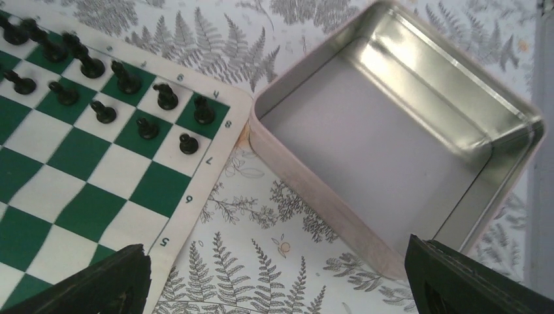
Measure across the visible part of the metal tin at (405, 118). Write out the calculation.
Real size ≈ 19.2 cm
Edges: (325, 221), (458, 51)
Apparent size = √((458 − 325)² + (221 − 51)²) = 216 px
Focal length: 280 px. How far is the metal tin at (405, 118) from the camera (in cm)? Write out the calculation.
Distance from the camera = focal length × real size ÷ apparent size = 280 × 19.2 ÷ 216 = 24.9 cm
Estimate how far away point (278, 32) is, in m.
0.295
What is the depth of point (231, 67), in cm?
27.4
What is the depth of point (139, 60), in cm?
26.3
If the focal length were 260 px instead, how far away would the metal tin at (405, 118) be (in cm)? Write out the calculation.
Distance from the camera = focal length × real size ÷ apparent size = 260 × 19.2 ÷ 216 = 23.1 cm
